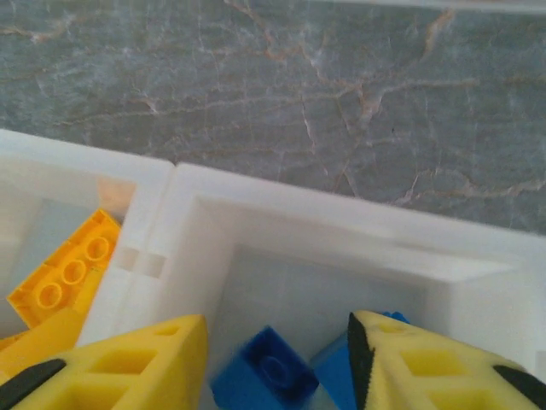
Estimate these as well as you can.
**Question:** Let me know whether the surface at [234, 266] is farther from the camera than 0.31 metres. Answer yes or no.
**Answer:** no

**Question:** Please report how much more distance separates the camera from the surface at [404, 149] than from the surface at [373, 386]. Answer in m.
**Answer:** 0.121 metres

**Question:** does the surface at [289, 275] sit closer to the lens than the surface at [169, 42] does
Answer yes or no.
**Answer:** yes

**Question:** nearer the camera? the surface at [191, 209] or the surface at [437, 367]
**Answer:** the surface at [437, 367]

